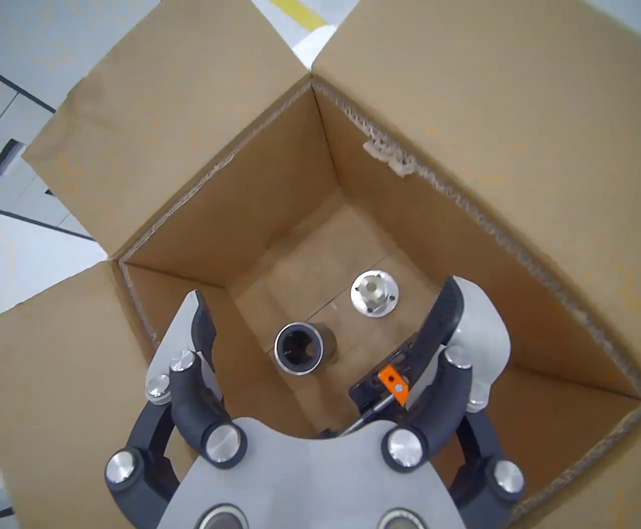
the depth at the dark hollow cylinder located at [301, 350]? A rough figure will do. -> 26 centimeters
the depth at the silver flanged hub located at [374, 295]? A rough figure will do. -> 29 centimeters
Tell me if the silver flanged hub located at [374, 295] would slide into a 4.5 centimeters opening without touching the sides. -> no
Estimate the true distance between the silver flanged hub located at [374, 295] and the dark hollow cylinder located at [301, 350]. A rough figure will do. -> 10 centimeters
